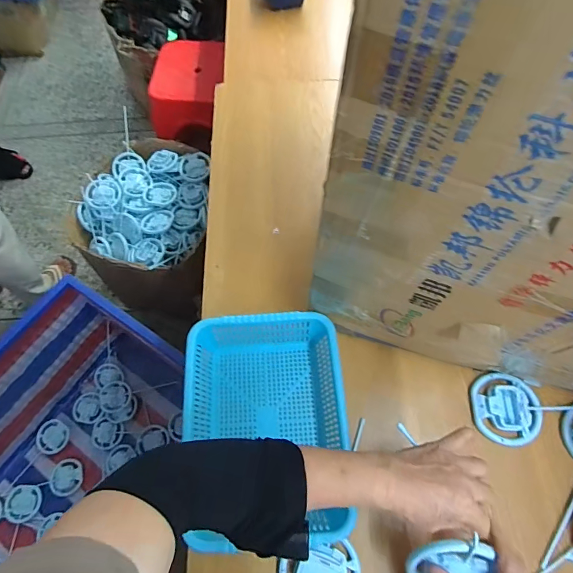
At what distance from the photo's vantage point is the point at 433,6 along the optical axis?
19.1 centimetres

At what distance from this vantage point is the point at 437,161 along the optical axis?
0.265m

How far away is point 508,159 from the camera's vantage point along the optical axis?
24.5 centimetres

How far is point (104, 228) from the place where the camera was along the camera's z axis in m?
1.227

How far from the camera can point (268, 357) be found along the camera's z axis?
634mm

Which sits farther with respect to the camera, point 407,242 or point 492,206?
point 407,242

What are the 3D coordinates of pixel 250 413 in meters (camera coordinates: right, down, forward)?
(-0.056, 0.197, 0.602)

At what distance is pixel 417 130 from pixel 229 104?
0.751 m

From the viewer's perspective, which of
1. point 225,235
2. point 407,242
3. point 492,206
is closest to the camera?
point 492,206

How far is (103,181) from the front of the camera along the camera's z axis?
1257 millimetres

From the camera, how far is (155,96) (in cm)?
134.3

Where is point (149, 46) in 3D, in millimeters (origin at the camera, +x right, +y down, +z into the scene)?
(-568, -996, 1607)

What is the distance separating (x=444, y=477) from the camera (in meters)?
0.384

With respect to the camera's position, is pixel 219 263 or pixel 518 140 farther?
pixel 219 263

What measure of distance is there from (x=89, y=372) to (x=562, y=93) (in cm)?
151.6

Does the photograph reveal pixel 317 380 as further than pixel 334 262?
Yes

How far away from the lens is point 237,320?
23.23 inches

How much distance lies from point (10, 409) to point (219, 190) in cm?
97.0

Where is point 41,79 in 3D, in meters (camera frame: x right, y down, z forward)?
(-1.360, -1.147, 2.148)

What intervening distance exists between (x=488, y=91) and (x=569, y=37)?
0.040 metres

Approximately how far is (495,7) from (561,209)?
0.480ft

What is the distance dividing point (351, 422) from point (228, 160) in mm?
576

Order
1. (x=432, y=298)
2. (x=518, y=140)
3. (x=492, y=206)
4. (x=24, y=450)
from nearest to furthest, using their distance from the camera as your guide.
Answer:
(x=518, y=140)
(x=492, y=206)
(x=432, y=298)
(x=24, y=450)
